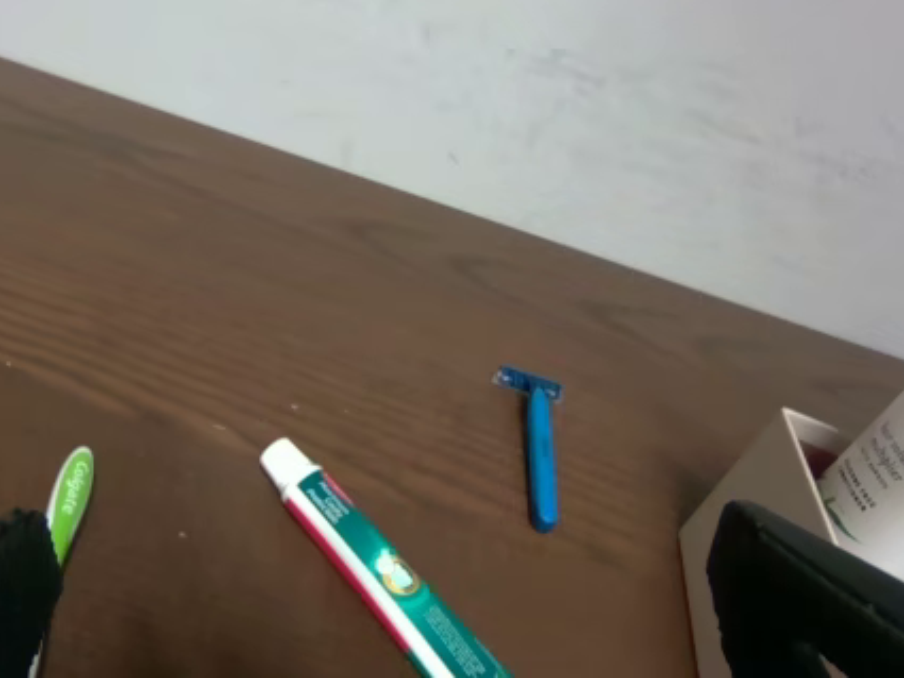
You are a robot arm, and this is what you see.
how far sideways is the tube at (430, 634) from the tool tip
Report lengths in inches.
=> right 0.9 in
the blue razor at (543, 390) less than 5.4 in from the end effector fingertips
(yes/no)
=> no
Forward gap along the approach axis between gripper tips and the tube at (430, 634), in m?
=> roughly 0.101 m
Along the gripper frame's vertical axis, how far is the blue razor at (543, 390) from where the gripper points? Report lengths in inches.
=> down 6.1 in
